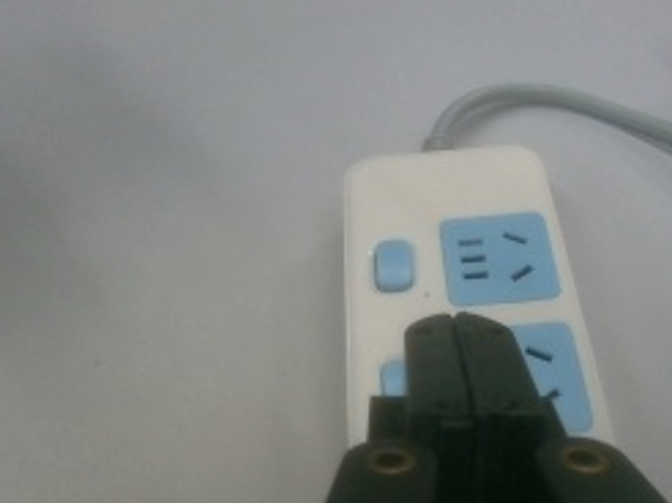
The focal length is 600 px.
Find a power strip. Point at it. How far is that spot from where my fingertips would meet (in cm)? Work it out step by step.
Where the fingertips would meet: at (447, 357), depth: about 11.2 cm
Power strip: at (454, 247), depth: about 19.0 cm
Forward = object depth - fingertip depth = 19.0 - 11.2 = 7.8 cm
Right of the fingertips: about 0.9 cm
Down from the fingertips: about -3.0 cm
Straight-line distance = sqrt(forward^2 + right^2 + down^2) = sqrt(7.8^2 + 0.9^2 + (-3.0)^2) = 8.4 cm
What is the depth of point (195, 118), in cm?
27.2
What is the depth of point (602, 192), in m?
0.237
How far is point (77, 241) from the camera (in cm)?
23.8
